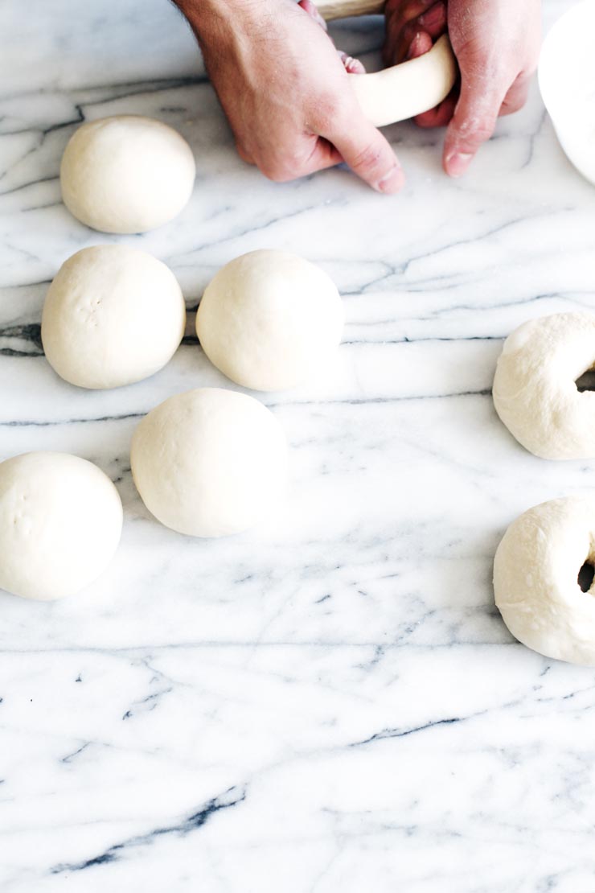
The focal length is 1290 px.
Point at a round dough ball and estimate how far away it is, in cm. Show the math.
Location: (209, 462)
Endpoints: (130, 459), (285, 464)
Apparent size = √((285 − 130)² + (464 − 459)²) = 155 px
Actual size ≈ 8.7 cm
Distance from the camera = focal length × actual size ÷ apparent size = 1290 × 8.7 ÷ 155 = 72.4 cm
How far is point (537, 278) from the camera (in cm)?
80.6
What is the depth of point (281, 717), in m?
0.72
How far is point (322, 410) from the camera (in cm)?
77.7
